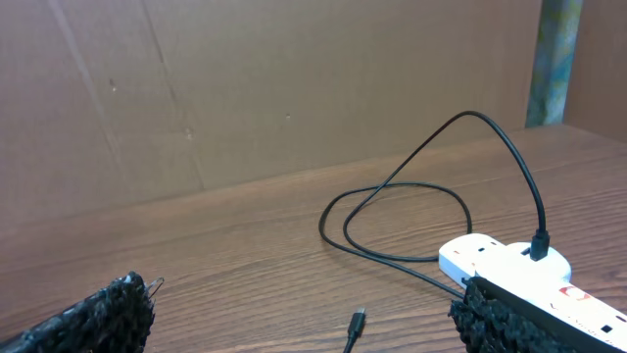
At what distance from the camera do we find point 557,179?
453mm

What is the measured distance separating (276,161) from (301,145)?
5.8 cm

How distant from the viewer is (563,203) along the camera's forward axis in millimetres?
405

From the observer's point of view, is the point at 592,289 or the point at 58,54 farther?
the point at 58,54

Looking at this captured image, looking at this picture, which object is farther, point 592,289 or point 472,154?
point 472,154

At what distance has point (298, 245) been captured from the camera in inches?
16.64

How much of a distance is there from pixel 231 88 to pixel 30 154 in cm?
40.0

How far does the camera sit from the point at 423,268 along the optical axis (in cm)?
34.6

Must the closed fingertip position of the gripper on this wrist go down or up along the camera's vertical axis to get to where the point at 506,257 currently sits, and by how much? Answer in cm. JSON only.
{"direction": "down", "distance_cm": 3.4}

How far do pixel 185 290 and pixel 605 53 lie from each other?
75.1 centimetres

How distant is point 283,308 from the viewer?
1.083 feet

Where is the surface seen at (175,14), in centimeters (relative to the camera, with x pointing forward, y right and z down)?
(52.0, -22.3, -26.6)

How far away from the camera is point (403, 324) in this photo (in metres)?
0.289

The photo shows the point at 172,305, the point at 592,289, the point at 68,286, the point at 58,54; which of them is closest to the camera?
the point at 592,289

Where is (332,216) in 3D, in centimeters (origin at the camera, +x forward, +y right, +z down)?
(47.2, 3.2, 6.1)

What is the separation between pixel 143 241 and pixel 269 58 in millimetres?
370

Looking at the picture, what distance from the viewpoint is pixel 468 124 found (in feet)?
2.082

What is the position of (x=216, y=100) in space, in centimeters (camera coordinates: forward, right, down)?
(57.9, -17.3, -13.7)

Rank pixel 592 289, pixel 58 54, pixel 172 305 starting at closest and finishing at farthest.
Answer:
pixel 592 289 < pixel 172 305 < pixel 58 54

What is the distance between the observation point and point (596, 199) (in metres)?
0.399

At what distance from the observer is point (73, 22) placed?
20.20 inches

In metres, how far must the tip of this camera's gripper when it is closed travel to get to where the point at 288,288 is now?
0.277

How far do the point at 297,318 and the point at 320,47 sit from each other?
0.440 metres

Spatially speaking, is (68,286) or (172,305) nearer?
(172,305)

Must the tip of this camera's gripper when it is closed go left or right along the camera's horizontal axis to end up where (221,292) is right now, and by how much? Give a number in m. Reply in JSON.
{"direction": "left", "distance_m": 0.103}

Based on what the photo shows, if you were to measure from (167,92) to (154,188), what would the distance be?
0.644 ft

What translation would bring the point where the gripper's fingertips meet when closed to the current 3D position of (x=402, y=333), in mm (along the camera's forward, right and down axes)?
(185, 81, 106)
